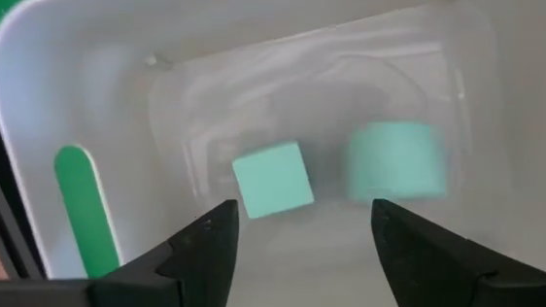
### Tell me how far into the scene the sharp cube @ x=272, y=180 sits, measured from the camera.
The camera is 140 mm from the sharp cube @ x=272, y=180.

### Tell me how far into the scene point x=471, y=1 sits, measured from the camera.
The camera is 147 mm from point x=471, y=1.

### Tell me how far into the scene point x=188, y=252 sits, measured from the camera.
The camera is 67 mm from point x=188, y=252.

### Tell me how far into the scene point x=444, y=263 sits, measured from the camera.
The camera is 66 mm from point x=444, y=263.

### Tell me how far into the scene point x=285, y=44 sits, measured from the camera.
The camera is 159 mm from point x=285, y=44.

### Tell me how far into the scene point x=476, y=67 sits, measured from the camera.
The camera is 153 mm from point x=476, y=67.

